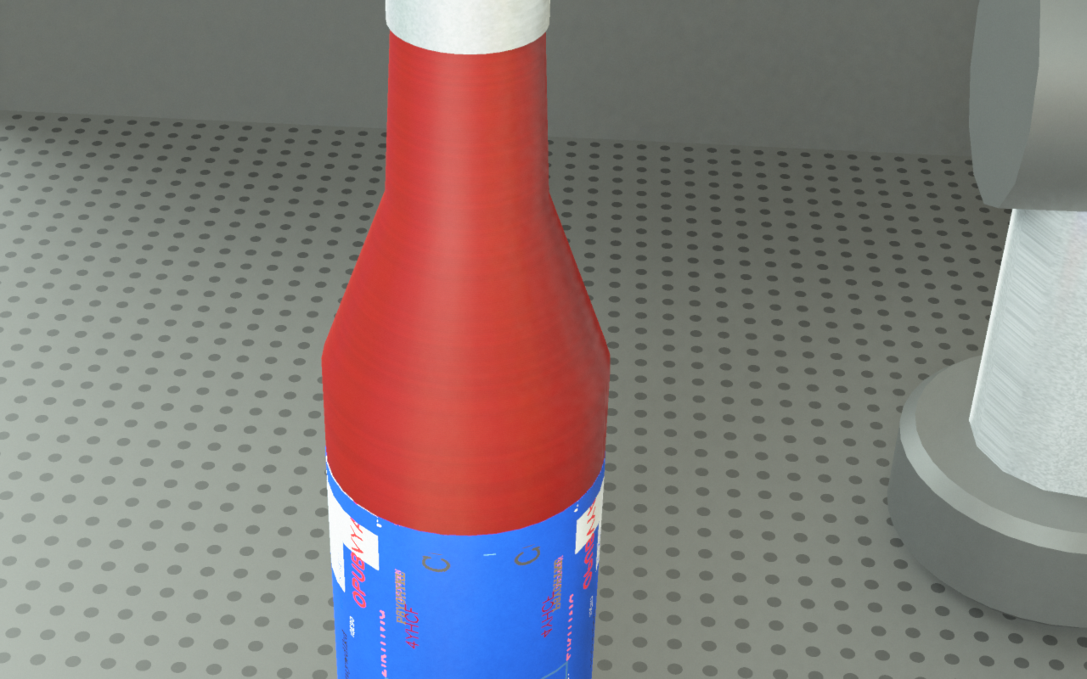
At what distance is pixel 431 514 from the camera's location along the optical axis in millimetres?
355

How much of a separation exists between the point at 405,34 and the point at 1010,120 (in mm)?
191

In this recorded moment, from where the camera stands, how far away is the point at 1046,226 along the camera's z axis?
46.5 centimetres

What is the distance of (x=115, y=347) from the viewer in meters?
0.606

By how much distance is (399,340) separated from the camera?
1.121 ft

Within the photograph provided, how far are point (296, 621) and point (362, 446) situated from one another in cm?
16.0

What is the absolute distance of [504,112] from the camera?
0.322 metres

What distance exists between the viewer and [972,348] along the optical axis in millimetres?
620

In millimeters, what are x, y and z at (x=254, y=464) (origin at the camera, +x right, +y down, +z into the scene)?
(-91, 39, 556)

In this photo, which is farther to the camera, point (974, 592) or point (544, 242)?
point (974, 592)

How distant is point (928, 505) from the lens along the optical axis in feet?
1.671

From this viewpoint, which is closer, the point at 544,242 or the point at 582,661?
the point at 544,242

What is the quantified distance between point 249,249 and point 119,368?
84 millimetres

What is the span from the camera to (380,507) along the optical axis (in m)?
0.359

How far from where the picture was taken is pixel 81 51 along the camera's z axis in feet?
2.386

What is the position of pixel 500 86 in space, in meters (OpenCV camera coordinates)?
(-0.008, -0.045, 0.319)

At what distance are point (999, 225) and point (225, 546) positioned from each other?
33.5 cm

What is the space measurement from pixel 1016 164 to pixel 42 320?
1.131 ft

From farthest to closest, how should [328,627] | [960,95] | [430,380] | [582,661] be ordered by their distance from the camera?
[960,95]
[328,627]
[582,661]
[430,380]

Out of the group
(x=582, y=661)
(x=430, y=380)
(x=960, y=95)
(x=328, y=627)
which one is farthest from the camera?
(x=960, y=95)

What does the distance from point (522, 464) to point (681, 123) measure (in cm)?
40.5

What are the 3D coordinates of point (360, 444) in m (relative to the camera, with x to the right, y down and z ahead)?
(-0.037, 0.021, 0.354)

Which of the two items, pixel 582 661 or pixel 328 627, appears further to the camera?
pixel 328 627
